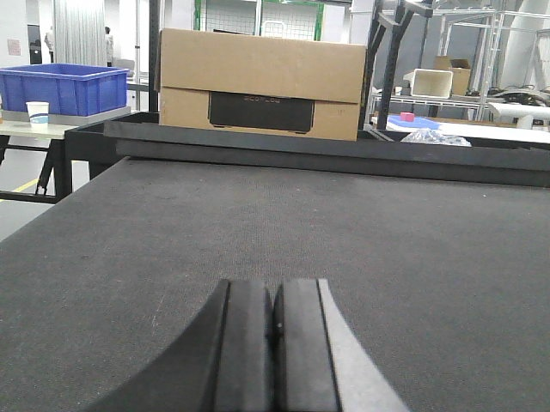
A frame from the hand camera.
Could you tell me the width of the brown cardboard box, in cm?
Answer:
20.5 centimetres, roughly.
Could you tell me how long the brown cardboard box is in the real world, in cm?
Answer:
I'd say 44.8 centimetres.
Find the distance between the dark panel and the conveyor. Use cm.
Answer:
About 35.0 centimetres, straight-line.
